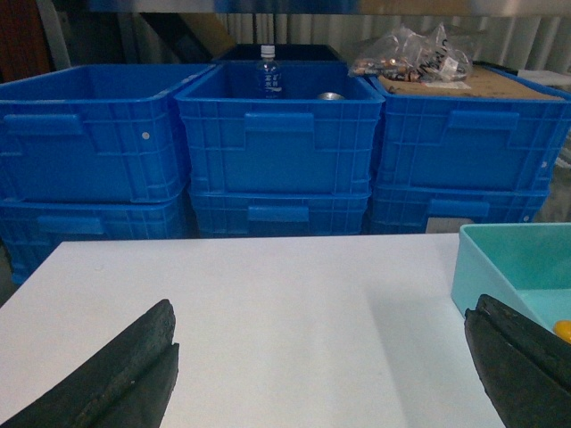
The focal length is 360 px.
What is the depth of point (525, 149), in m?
0.60
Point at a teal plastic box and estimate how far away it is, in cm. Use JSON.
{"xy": [516, 263], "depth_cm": 45.7}
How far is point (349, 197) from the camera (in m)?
0.61
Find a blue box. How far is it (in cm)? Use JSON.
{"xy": [434, 142], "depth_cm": 60.5}
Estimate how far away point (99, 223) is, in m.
0.58
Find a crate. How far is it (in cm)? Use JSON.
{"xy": [298, 143], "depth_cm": 56.4}
